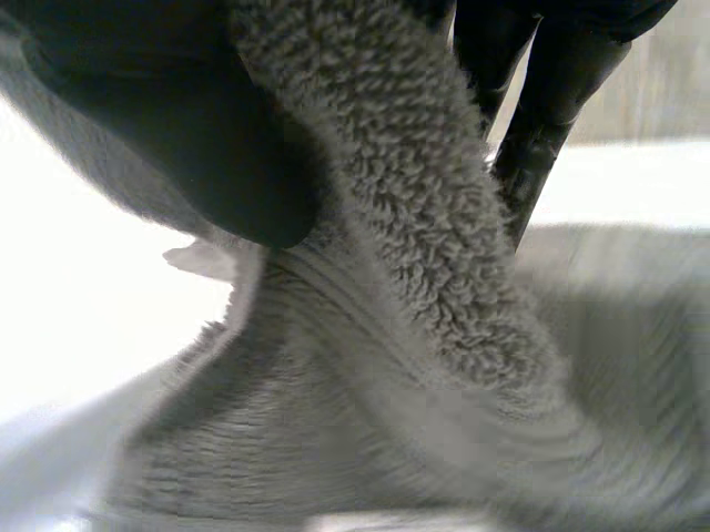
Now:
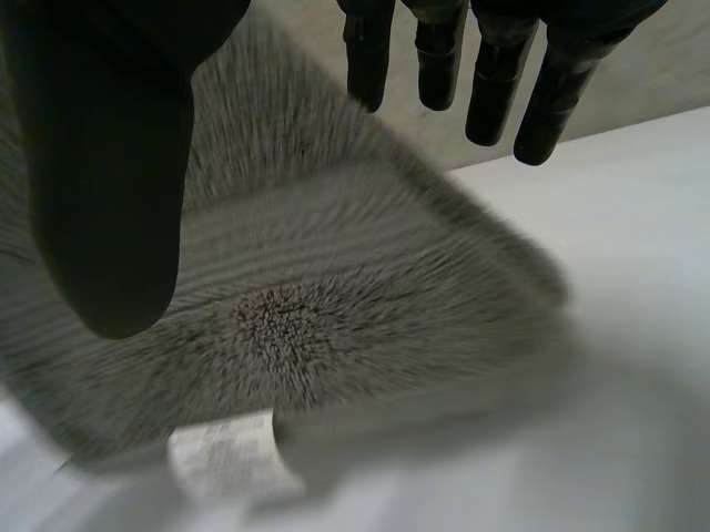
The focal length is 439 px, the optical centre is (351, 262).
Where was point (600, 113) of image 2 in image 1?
[669, 119]
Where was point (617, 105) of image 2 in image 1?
[690, 114]
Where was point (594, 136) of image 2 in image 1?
[656, 142]
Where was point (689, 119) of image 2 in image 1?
out of view
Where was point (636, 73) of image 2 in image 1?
out of view
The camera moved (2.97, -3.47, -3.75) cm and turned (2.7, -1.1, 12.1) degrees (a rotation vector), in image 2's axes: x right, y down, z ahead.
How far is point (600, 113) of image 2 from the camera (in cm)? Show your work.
Match in image 1: (669, 119)
Lens distortion: small
With the camera's turn undone = (669, 119) rotated by (-2.7, 1.1, -12.1) degrees = (641, 76)
Disparity in x = 641 - 600 = 41 px
Pixels from centre = 641 - 351 = 290 px
Depth = (focal length * move right - pixels from centre * move ahead) / disparity = (439 * 2.97 - 290 * (-3.75)) / 41 = (1303.83 - (-1087.5)) / 41 = 2391.33 / 41 = 58.3 cm
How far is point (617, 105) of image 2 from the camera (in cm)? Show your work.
Match in image 1: (690, 114)
Lens distortion: small
With the camera's turn undone = (690, 114) rotated by (-2.7, 1.1, -12.1) degrees = (661, 67)
Disparity in x = 661 - 617 = 44 px
Pixels from centre = 661 - 351 = 310 px
Depth = (focal length * move right - pixels from centre * move ahead) / disparity = (439 * 2.97 - 310 * (-3.75)) / 44 = (1303.83 - (-1162.5)) / 44 = 2466.33 / 44 = 56.1 cm
